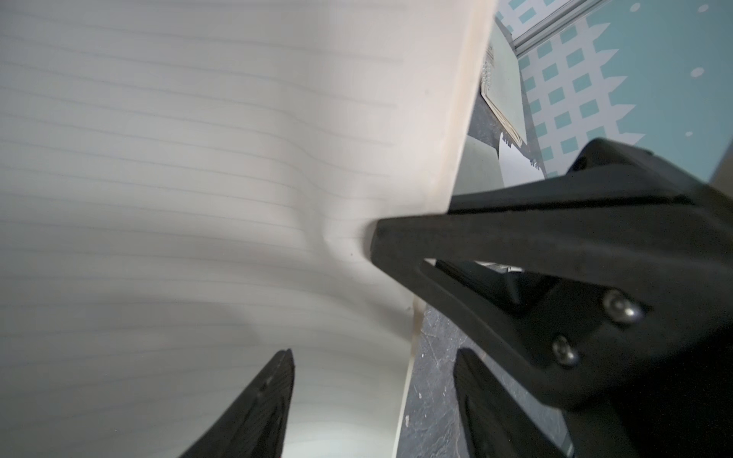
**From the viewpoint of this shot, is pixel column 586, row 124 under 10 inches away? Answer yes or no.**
No

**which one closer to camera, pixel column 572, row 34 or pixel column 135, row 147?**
Pixel column 135, row 147

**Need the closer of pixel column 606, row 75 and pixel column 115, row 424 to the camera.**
Pixel column 115, row 424

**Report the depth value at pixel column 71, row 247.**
3.5 inches

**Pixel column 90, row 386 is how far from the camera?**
3.4 inches

